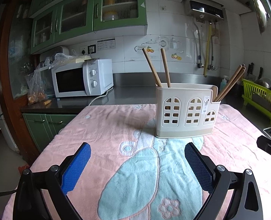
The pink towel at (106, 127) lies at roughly 379 mm from the camera.
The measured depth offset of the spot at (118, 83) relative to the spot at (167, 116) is 778 mm.
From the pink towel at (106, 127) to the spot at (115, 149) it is 112 mm.
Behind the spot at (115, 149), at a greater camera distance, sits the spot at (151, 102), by 335 mm.
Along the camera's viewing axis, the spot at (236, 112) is 422 mm out.
